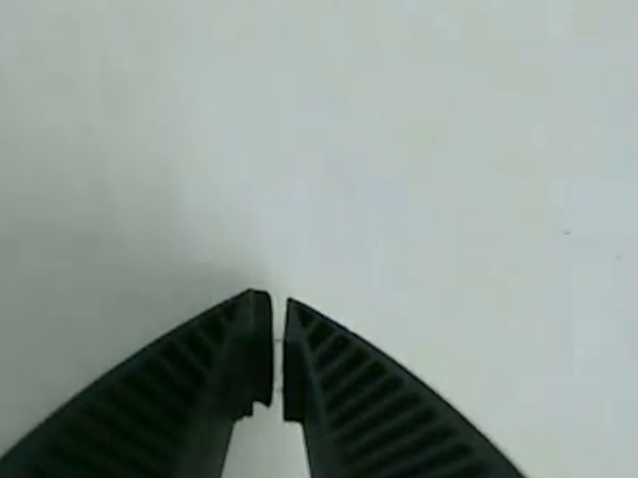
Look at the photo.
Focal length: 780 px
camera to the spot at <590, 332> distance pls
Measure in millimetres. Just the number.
151

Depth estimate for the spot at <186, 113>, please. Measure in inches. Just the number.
5.3

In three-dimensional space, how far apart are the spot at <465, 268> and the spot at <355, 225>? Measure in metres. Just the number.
0.022

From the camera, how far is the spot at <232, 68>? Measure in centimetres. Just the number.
13.4

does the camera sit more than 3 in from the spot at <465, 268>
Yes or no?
yes

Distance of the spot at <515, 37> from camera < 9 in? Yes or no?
yes

